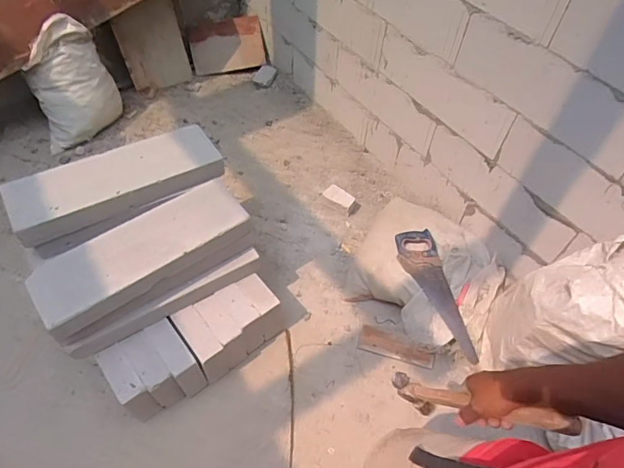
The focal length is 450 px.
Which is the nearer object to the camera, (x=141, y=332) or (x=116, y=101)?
(x=141, y=332)

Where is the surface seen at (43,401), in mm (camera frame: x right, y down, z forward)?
(-817, 508, 1359)

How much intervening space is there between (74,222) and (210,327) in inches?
18.93

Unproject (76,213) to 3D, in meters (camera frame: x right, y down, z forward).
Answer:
(-0.649, -0.056, 1.229)

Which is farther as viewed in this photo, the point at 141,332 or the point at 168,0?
the point at 168,0

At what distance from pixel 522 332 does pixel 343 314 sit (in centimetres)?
60.0

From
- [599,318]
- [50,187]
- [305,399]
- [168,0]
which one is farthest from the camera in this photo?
[168,0]

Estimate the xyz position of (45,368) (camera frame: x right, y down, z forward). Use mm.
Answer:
(-840, 424, 1407)

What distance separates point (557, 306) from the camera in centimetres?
110.5

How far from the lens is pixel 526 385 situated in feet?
1.940

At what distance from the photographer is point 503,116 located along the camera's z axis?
1.360 meters

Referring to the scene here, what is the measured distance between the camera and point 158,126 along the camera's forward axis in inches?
81.12

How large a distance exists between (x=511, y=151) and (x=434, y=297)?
512 mm

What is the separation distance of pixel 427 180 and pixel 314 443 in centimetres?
103.4

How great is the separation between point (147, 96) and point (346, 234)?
122.1 cm

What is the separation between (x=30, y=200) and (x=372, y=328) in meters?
1.099

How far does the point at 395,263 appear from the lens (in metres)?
1.493

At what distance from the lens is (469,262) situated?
1.486 m

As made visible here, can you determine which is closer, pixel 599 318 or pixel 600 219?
pixel 599 318

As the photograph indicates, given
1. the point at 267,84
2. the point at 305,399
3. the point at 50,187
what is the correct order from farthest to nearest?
the point at 267,84
the point at 305,399
the point at 50,187

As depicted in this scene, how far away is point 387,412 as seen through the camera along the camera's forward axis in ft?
4.462

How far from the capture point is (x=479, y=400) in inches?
24.99

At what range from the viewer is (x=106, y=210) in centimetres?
127.1
